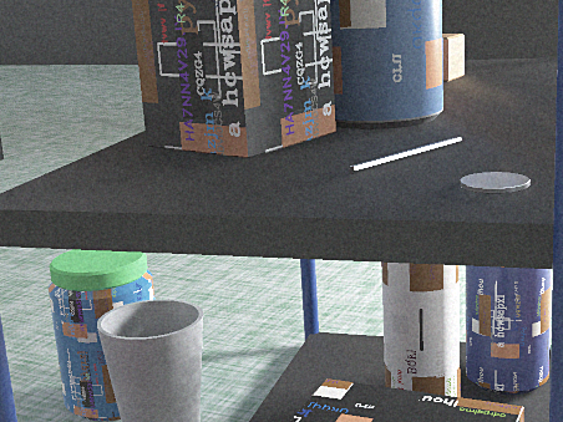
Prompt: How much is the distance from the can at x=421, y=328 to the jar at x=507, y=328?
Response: 9 centimeters

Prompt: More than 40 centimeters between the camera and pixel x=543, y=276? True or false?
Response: True

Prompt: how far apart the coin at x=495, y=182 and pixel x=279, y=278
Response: 69 centimeters

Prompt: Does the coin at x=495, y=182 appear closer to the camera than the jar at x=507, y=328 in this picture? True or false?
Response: True

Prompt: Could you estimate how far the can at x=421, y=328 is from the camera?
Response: 62 centimeters

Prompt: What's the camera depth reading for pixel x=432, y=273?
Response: 61 centimeters

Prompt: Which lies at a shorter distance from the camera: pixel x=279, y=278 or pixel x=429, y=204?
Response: Pixel x=429, y=204

